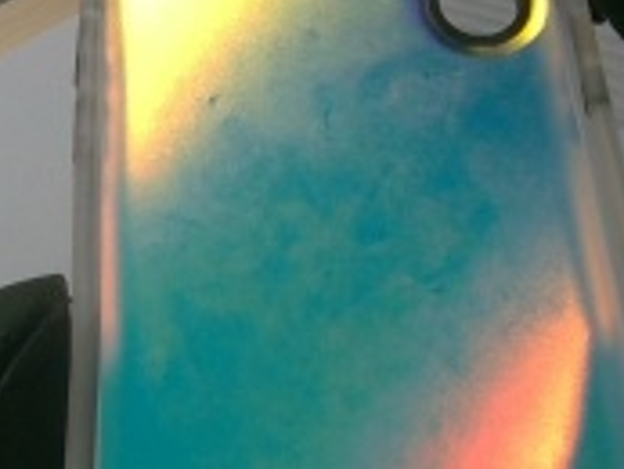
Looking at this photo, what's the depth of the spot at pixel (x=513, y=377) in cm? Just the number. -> 8.9
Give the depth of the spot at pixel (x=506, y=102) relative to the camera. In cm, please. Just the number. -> 10.2
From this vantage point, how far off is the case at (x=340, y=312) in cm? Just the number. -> 9.2
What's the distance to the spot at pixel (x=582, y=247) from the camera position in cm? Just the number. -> 9.4
